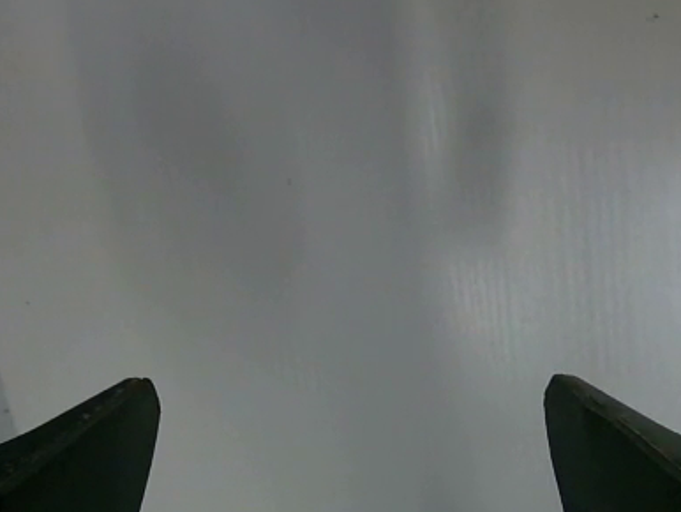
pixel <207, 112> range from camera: 252mm.
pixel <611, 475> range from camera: 109mm.
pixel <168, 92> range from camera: 251mm.
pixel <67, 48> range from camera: 250mm.
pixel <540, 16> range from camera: 238mm.
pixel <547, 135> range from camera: 247mm.
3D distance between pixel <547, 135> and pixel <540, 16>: 40mm.
